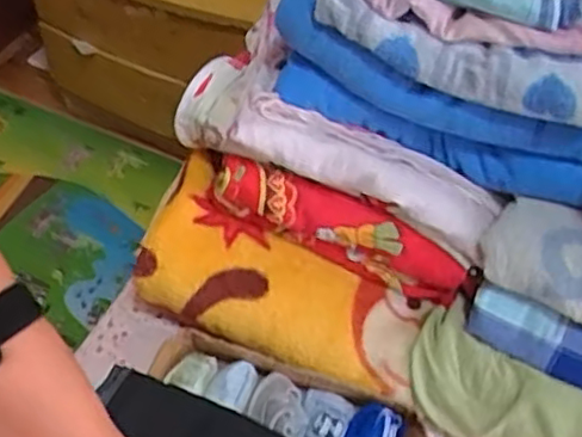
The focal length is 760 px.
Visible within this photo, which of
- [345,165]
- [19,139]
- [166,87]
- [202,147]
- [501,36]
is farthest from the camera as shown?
[19,139]

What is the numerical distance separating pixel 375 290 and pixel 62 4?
2.868ft

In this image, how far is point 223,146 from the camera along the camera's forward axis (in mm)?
755

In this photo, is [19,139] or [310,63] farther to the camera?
[19,139]

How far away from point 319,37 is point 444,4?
0.12 metres

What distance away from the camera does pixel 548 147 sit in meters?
0.67

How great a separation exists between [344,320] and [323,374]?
0.189 feet

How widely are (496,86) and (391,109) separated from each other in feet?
0.35

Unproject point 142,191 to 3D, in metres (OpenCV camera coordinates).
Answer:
(-0.293, -0.053, 1.504)

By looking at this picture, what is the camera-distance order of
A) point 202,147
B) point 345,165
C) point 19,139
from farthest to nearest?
1. point 19,139
2. point 202,147
3. point 345,165

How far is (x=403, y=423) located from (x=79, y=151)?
1.05 m

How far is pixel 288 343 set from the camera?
2.479 feet

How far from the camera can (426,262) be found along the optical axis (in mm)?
747

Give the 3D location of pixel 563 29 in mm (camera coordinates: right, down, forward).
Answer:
(223, -154, 621)

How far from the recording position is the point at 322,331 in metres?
0.76

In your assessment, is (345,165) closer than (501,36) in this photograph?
No

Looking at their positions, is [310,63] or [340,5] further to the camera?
[310,63]

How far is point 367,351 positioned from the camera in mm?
775

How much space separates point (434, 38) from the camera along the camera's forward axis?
0.65m

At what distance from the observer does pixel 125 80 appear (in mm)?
1412

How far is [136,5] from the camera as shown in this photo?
4.115ft

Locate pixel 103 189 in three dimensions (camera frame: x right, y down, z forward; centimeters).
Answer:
(-37.6, -5.8, 152.8)

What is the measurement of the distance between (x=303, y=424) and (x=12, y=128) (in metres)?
1.11
